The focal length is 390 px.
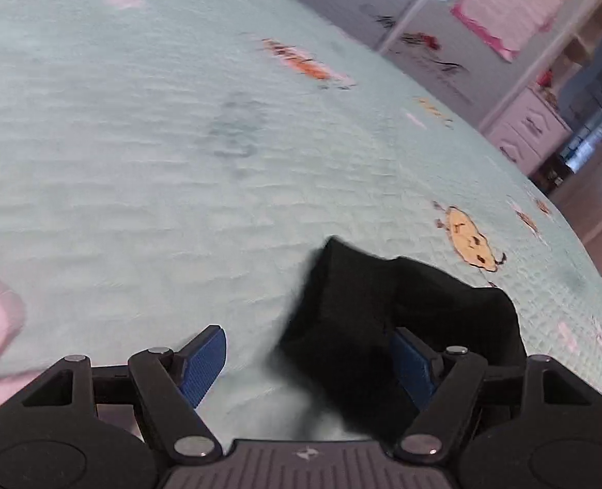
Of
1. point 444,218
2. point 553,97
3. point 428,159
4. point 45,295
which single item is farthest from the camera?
point 553,97

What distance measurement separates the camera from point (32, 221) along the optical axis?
0.141 metres

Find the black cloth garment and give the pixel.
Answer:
(396,319)

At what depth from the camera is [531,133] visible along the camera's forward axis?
1811 millimetres

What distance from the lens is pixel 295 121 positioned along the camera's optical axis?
0.354 metres

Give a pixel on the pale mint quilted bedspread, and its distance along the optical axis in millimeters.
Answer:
(117, 159), 195 millimeters

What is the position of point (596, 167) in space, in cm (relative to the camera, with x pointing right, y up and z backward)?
(223.4, 58.4, -224.9)

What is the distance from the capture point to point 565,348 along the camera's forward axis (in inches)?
15.64

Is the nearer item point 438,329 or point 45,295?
point 45,295

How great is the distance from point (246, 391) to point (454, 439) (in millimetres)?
106

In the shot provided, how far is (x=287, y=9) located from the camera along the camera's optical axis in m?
0.775

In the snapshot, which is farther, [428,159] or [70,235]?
[428,159]

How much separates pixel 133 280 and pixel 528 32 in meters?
2.153

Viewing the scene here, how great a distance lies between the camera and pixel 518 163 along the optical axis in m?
1.918

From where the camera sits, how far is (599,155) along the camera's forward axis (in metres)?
2.274

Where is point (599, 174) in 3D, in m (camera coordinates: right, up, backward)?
(2.167, 0.504, -2.153)

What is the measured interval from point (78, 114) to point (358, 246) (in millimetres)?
208

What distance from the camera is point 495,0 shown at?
147.5 cm

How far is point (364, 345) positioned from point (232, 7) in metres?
0.594
